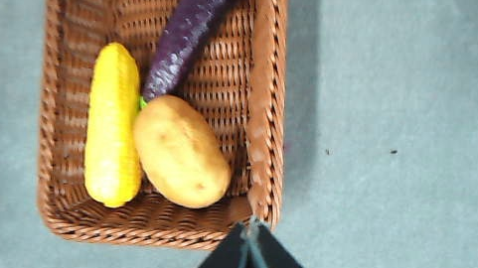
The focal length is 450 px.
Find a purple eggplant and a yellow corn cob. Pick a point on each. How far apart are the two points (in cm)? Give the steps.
Purple eggplant: pixel (197, 13), depth ~ 34.5 cm
Yellow corn cob: pixel (114, 123), depth ~ 34.9 cm
Gap across the image ~ 10.7 cm
Depth gap = 34.9 - 34.5 = 0.4 cm
Distance = sqrt(gap across the image**2 + depth gap**2) = sqrt(10.7**2 + 0.4**2) = 10.7 cm
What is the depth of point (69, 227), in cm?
34.2
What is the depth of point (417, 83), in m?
0.364
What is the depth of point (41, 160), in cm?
34.9
